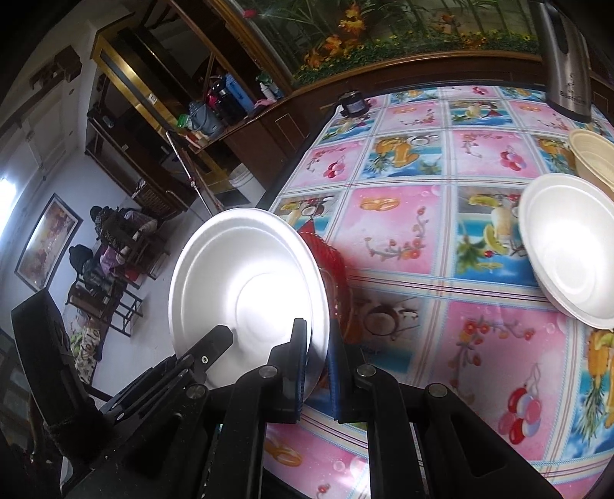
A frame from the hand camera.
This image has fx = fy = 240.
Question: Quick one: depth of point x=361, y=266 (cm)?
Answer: around 25.1 cm

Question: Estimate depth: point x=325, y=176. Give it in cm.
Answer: around 38.7 cm

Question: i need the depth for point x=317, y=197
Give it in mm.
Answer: around 361 mm

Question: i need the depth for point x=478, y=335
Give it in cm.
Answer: around 15.3 cm

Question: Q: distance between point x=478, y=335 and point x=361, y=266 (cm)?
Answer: around 14.0 cm

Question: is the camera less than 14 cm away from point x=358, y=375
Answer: yes

